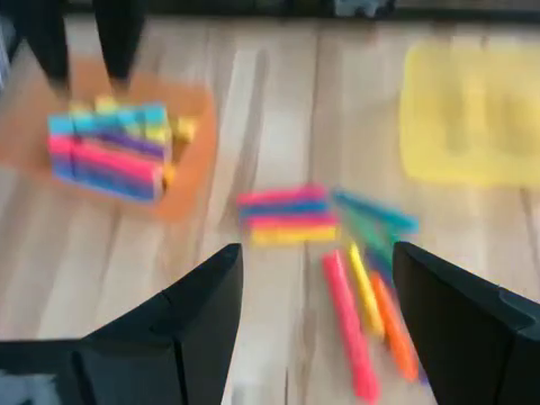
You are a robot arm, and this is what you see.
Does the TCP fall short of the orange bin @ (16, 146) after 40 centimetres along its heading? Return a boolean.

False

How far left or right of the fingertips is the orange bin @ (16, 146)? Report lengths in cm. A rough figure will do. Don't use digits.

Left twenty-eight centimetres

